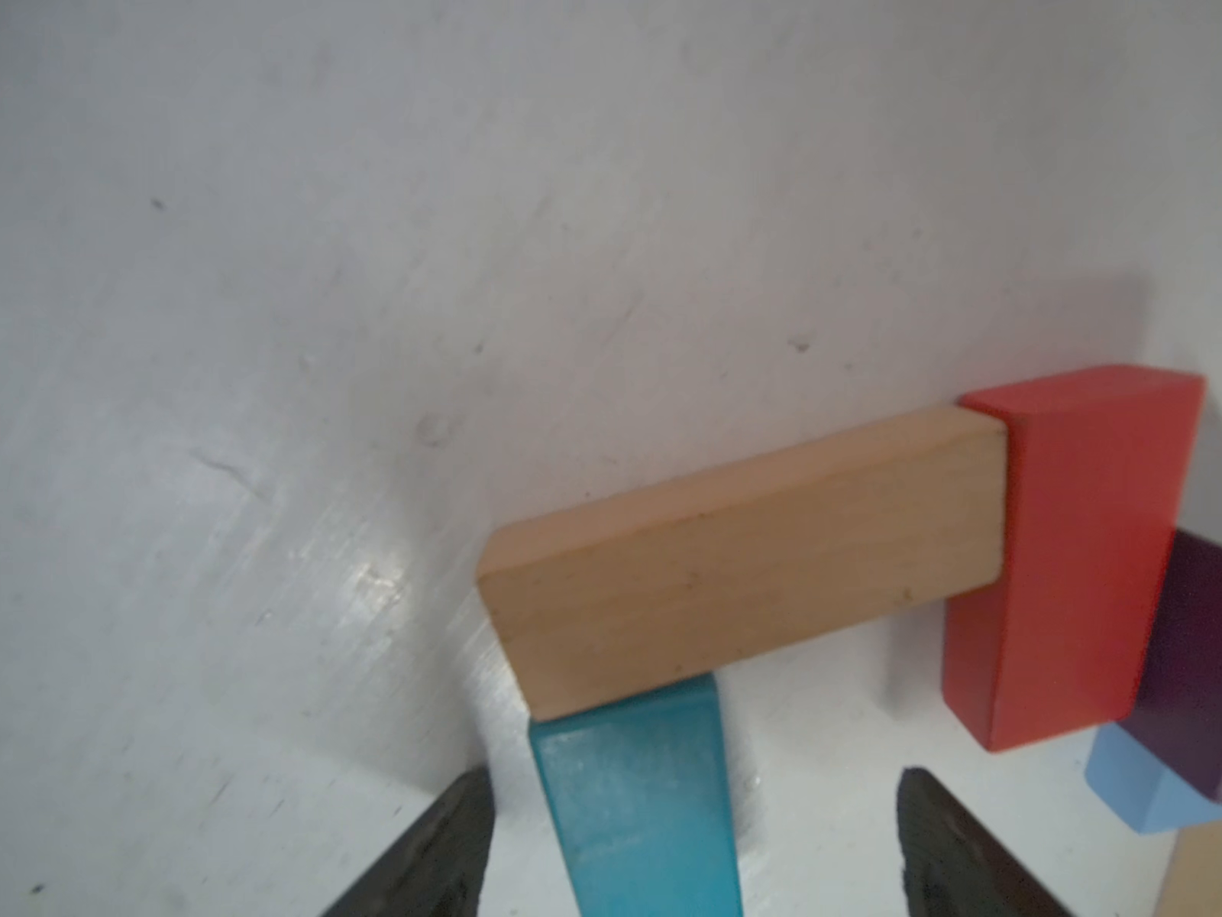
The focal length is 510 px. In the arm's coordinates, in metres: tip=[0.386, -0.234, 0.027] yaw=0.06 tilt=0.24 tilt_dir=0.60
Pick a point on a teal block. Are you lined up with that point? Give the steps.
Teal block: at (632, 759)
Spot straight below the gripper: (655, 770)
Error right in the image: about -0.005 m
Error up in the image: about 0.012 m
Image right, in the arm's axes = (cos(yaw), sin(yaw)) = (cos(0.06), sin(0.06)) = (0.998, 0.060)
Image up, in the arm's axes = (-sin(yaw), cos(yaw)) = (-0.060, 0.998)
Move = error right * image right + error up * image up = -0.005 * (0.998, 0.060) + 0.012 * (-0.060, 0.998) = (-0.006, 0.012) m
New position = tip + move = (0.386, -0.234) + (-0.006, 0.012) = (0.380, -0.222) m
Length of the move = sqrt((-0.006)^2 + 0.012^2) = 0.013 m
Lined up (within 0.02 m)? 0.013 < 0.02, so yes
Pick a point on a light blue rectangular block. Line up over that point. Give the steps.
Light blue rectangular block: at (1151, 797)
Spot straight below the gripper: (655, 770)
Error right in the image: about 0.106 m
Error up in the image: about -0.017 m
Image right, in the arm's axes = (cos(yaw), sin(yaw)) = (cos(0.06), sin(0.06)) = (0.998, 0.060)
Image up, in the arm's axes = (-sin(yaw), cos(yaw)) = (-0.060, 0.998)
Move = error right * image right + error up * image up = 0.106 * (0.998, 0.060) + (-0.017) * (-0.060, 0.998) = (0.107, -0.011) m
New position = tip + move = (0.386, -0.234) + (0.107, -0.011) = (0.493, -0.245) m
Length of the move = sqrt(0.107^2 + (-0.011)^2) = 0.108 m
Lined up before moving (within 0.02 m)? 0.108 >= 0.02, so no
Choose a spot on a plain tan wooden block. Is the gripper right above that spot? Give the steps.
Plain tan wooden block: at (641, 587)
Spot straight below the gripper: (655, 770)
Error right in the image: about -0.004 m
Error up in the image: about 0.041 m
Image right, in the arm's axes = (cos(yaw), sin(yaw)) = (cos(0.06), sin(0.06)) = (0.998, 0.060)
Image up, in the arm's axes = (-sin(yaw), cos(yaw)) = (-0.060, 0.998)
Move = error right * image right + error up * image up = -0.004 * (0.998, 0.060) + 0.041 * (-0.060, 0.998) = (-0.006, 0.041) m
New position = tip + move = (0.386, -0.234) + (-0.006, 0.041) = (0.380, -0.193) m
Length of the move = sqrt((-0.006)^2 + 0.041^2) = 0.041 m
Lined up (within 0.02 m)? 0.041 >= 0.02, so no
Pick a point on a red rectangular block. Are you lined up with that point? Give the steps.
Red rectangular block: at (1044, 635)
Spot straight below the gripper: (655, 770)
Error right in the image: about 0.065 m
Error up in the image: about 0.027 m
Image right, in the arm's axes = (cos(yaw), sin(yaw)) = (cos(0.06), sin(0.06)) = (0.998, 0.060)
Image up, in the arm's axes = (-sin(yaw), cos(yaw)) = (-0.060, 0.998)
Move = error right * image right + error up * image up = 0.065 * (0.998, 0.060) + 0.027 * (-0.060, 0.998) = (0.063, 0.031) m
New position = tip + move = (0.386, -0.234) + (0.063, 0.031) = (0.449, -0.203) m
Length of the move = sqrt(0.063^2 + 0.031^2) = 0.070 m
Lined up (within 0.02 m)? 0.070 >= 0.02, so no
